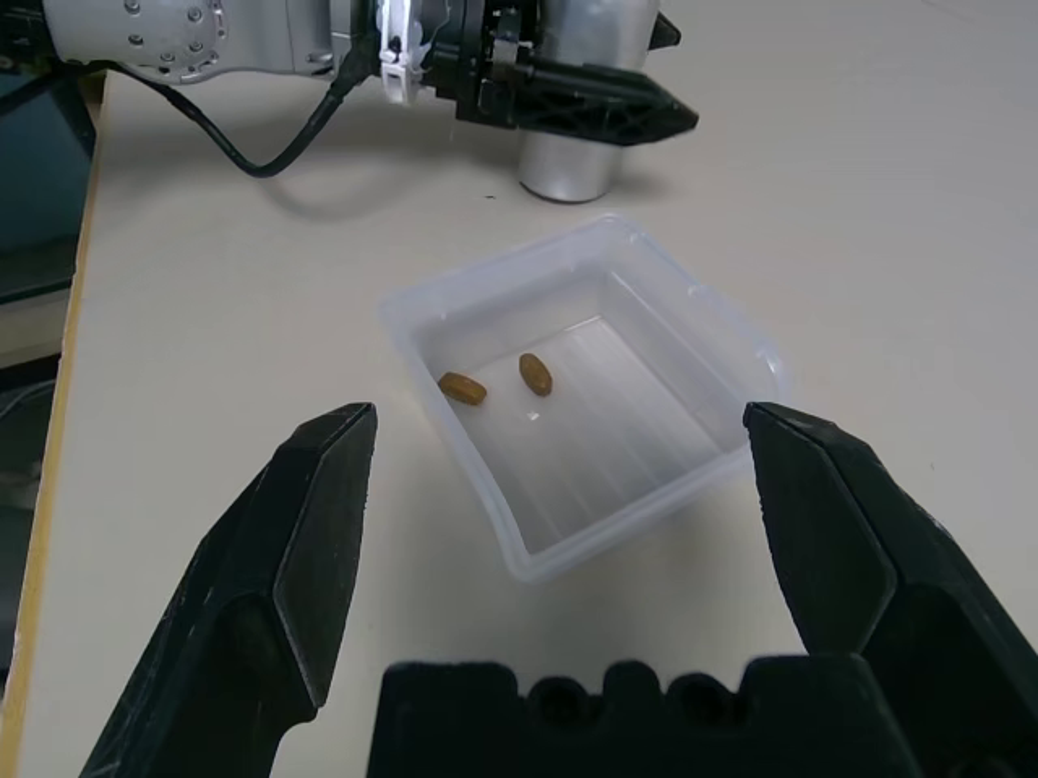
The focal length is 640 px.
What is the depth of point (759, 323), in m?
0.25
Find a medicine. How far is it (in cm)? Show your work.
Position in the image: (534, 373)
Opposite edges: (523, 356), (549, 395)
Apparent size = √((549 − 523)² + (395 − 356)²) = 47 px
Real size ≈ 1.7 cm
Distance from the camera = focal length × real size ÷ apparent size = 640 × 1.7 ÷ 47 = 23.1 cm
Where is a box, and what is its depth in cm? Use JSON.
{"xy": [568, 389], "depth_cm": 23.8}
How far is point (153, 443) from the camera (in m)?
0.22
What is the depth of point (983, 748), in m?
0.07
